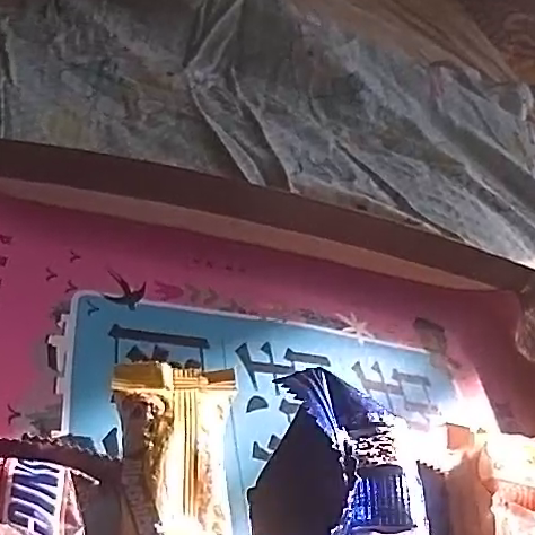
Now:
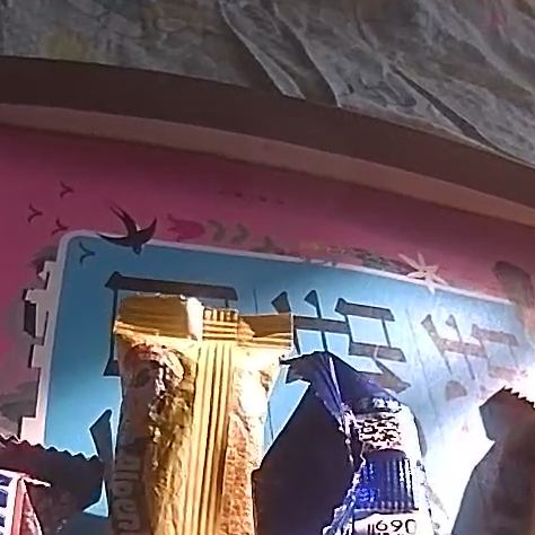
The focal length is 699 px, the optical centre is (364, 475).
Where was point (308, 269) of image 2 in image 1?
[264, 325]
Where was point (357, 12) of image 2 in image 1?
[309, 90]
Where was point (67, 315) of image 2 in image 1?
[80, 355]
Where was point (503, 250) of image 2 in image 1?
[423, 307]
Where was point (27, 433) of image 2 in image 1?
[59, 440]
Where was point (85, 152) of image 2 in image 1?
[87, 225]
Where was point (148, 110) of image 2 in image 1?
[137, 191]
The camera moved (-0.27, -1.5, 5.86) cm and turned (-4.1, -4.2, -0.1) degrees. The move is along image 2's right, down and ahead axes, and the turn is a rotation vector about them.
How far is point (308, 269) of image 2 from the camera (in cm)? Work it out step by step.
Match in image 1: (264, 325)
Lens distortion: too large to triangulate
Depth by eye ≈ 21.4 cm
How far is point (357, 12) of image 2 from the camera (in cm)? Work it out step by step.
Match in image 1: (309, 90)
Lens distortion: too large to triangulate
Depth by eye ≈ 39.7 cm
